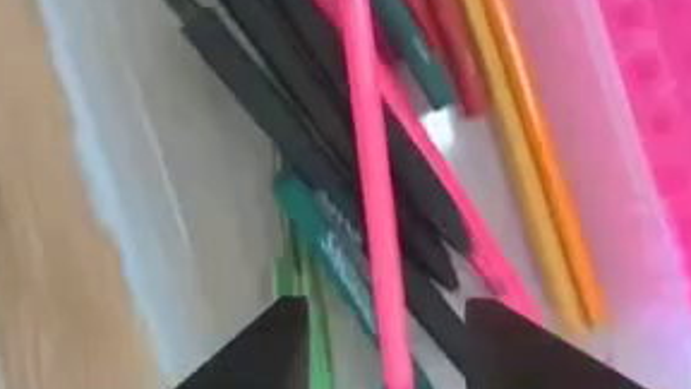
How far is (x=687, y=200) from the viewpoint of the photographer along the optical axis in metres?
0.242

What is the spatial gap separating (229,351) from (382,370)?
0.141 meters

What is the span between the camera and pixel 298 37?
21.1cm

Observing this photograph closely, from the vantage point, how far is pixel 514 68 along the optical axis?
0.221 m

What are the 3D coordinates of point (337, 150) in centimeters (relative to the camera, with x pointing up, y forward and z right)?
(1.2, 21.2, -0.3)

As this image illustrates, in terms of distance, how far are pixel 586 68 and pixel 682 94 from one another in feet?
0.189

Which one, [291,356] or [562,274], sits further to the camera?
[562,274]

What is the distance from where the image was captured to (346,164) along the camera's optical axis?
213 millimetres

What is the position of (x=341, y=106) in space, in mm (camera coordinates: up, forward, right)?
(24, 213, -1)

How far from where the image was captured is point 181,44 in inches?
8.62

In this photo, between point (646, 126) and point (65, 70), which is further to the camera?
point (646, 126)

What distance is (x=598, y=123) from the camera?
8.07 inches

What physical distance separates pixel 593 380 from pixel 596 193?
14.3 cm

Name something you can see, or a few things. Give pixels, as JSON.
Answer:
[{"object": "pink pen", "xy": [363, 118]}]

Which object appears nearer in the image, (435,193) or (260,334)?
(260,334)

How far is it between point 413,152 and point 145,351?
9.4cm

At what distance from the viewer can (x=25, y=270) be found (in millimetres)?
215

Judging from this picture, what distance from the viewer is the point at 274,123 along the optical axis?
0.673ft
